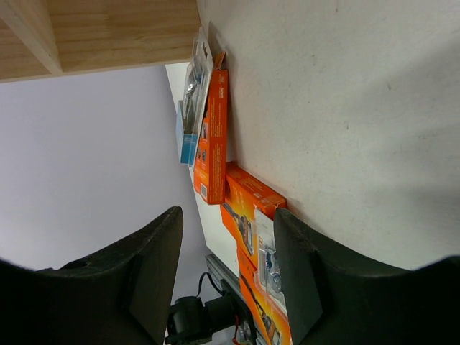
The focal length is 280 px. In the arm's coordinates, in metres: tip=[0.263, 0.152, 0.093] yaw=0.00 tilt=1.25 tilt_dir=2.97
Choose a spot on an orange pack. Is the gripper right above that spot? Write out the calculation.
Orange pack: at (272, 321)
Spot straight below the gripper: (363, 172)
Error right in the picture ≈ -0.016 m
Error up in the picture ≈ -0.237 m
Picture right, in the arm's axes = (cos(yaw), sin(yaw)) = (cos(0.00), sin(0.00)) = (1.000, 0.000)
Picture up, in the arm's axes = (-sin(yaw), cos(yaw)) = (0.000, 1.000)
Move = error right * picture right + error up * picture up = -0.016 * (1.000, 0.000) + (-0.237) * (0.000, 1.000) = (-0.016, -0.237) m
Goal = tip + move = (0.263, 0.152) + (-0.016, -0.237) = (0.247, -0.085) m
Length of the move = sqrt((-0.016)^2 + (-0.237)^2) = 0.238 m
Lined up (within 0.02 m)? 0.238 >= 0.02, so no
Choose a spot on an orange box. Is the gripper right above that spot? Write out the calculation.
Orange box: at (211, 151)
Spot straight below the gripper: (363, 172)
Error right in the picture ≈ -0.189 m
Error up in the picture ≈ -0.106 m, ignoring height (the point only appears above the landing spot because of the viewpoint)
Picture right, in the arm's axes = (cos(yaw), sin(yaw)) = (cos(0.00), sin(0.00)) = (1.000, 0.000)
Picture up, in the arm's axes = (-sin(yaw), cos(yaw)) = (0.000, 1.000)
Move = error right * picture right + error up * picture up = -0.189 * (1.000, 0.000) + (-0.106) * (0.000, 1.000) = (-0.189, -0.106) m
Goal = tip + move = (0.263, 0.152) + (-0.189, -0.106) = (0.074, 0.046) m
Length of the move = sqrt((-0.189)^2 + (-0.106)^2) = 0.217 m
Lined up (within 0.02 m)? 0.217 >= 0.02, so no
